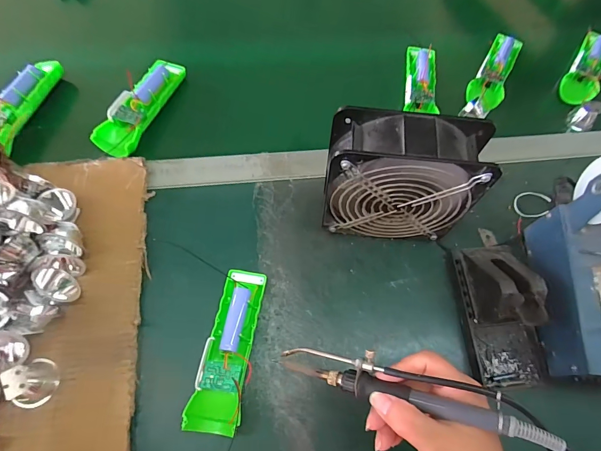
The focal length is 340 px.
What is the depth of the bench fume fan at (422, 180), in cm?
35.5
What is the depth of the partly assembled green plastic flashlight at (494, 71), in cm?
51.2
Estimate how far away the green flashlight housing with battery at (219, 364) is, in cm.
34.7
